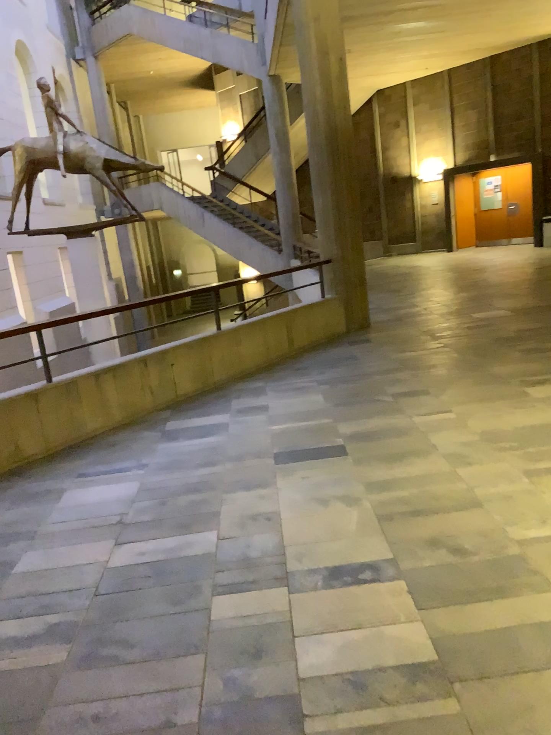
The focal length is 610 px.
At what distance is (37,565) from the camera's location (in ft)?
9.20

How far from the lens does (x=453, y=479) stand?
10.3ft

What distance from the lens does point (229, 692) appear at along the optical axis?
190 centimetres

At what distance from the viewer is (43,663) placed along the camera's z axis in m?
2.13

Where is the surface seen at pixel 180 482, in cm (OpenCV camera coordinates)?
(-54, 71, 354)

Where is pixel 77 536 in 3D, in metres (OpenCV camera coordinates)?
(-0.97, 0.88, 3.03)

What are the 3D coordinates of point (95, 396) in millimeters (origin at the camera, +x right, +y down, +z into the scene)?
(-1373, 281, 4676)

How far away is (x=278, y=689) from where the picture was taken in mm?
1885

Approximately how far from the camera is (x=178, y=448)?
414 centimetres

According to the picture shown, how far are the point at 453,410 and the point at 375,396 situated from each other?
71 centimetres

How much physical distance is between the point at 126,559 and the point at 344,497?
3.61 feet

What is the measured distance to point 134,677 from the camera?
2.01 m

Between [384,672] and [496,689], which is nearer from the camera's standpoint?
[496,689]

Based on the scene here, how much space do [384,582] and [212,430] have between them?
2.26 m

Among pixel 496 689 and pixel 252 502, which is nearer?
pixel 496 689

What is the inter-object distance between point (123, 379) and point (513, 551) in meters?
3.32

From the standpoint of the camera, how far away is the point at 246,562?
261 centimetres

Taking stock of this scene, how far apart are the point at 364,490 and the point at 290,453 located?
74 cm

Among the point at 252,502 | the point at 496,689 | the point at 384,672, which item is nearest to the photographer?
the point at 496,689

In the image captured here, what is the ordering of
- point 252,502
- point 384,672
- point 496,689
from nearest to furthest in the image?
point 496,689, point 384,672, point 252,502

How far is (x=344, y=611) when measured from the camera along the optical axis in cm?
221

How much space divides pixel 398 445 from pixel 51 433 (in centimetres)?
245
